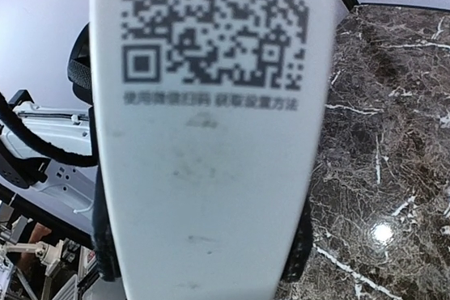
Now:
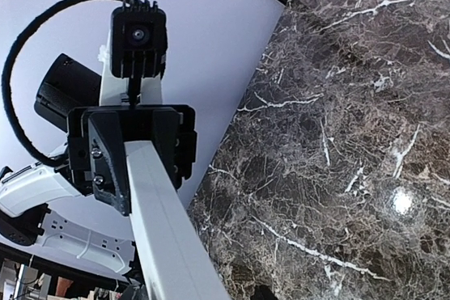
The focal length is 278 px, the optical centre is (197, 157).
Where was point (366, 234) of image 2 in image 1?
[406, 262]
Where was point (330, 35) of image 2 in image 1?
[400, 55]
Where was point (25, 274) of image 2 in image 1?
[1, 211]
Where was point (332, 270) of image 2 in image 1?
[363, 290]
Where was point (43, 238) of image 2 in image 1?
[43, 185]
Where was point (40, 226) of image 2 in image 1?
[41, 169]
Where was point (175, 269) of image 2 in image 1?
moved
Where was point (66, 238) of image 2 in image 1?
[70, 192]
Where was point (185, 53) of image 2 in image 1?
hidden
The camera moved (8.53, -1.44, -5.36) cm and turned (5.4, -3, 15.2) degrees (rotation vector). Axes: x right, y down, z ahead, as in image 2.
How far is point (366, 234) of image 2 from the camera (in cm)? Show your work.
In image 1: (406, 262)
Lens distortion: too large to triangulate
Depth by eye ≈ 27.5 cm
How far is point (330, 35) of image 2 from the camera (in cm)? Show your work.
In image 1: (400, 55)
Lens distortion: too large to triangulate
Depth by eye ≈ 45.0 cm
